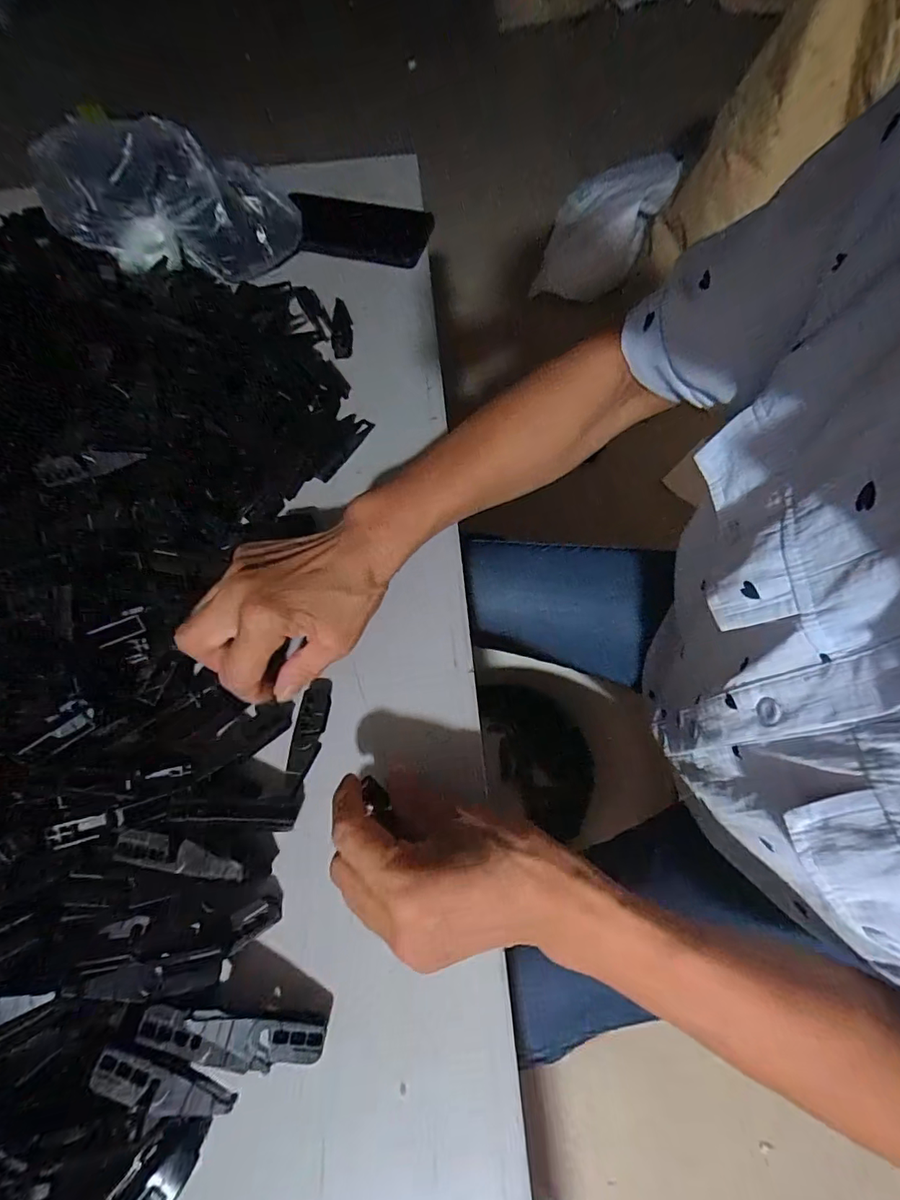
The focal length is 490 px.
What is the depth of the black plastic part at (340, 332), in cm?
45.1
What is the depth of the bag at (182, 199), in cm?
42.7
